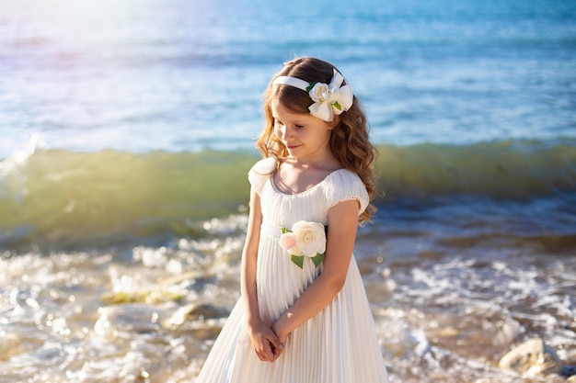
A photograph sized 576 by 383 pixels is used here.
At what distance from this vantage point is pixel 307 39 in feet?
73.8

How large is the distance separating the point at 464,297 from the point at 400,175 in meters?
3.96

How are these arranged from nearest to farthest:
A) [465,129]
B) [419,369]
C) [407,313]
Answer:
[419,369] → [407,313] → [465,129]

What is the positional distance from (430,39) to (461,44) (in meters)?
1.45

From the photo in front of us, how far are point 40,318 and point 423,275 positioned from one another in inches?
118

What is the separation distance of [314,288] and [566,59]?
1814cm

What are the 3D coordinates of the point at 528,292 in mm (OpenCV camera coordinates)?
(1836, 772, 5117)

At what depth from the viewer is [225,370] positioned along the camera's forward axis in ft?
8.29

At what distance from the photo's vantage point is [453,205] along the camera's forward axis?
7770 mm

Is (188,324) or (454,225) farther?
(454,225)

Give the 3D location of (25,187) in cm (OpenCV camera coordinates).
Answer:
(-315, -4, 805)

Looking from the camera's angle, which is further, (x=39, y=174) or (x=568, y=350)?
(x=39, y=174)

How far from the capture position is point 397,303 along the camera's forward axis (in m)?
4.99

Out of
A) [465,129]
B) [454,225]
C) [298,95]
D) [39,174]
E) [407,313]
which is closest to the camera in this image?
[298,95]

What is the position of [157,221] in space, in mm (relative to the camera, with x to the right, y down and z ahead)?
(-1426, 333, 7348)

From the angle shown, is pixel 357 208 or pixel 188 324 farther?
pixel 188 324

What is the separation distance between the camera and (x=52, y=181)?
26.9 feet

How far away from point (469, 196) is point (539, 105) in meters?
5.61

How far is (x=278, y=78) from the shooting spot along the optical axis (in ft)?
8.02

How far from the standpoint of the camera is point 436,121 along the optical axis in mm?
11766

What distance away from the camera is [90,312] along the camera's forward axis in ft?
16.0

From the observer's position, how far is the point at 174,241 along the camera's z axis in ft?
22.2

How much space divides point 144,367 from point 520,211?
195 inches
